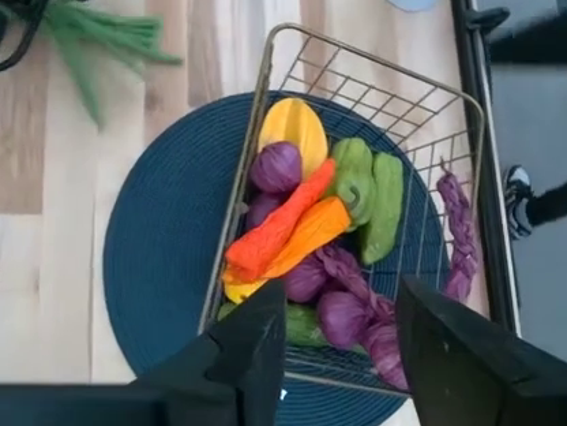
How far does the camera sit from the spot at pixel (458,19), in inches? A rough figure will do. Reply in plain English.
I'd estimate 24 inches.
If you measured from the camera, how much farther would the spot at pixel (408,251) be than the spot at pixel (4,18), in inches? A rough figure will do. Reply in plain English.
7 inches more distance.
What's the camera's distance to the spot at pixel (191,168), in inches? A rough figure will do. Reply in plain English.
Somewhere near 18 inches.
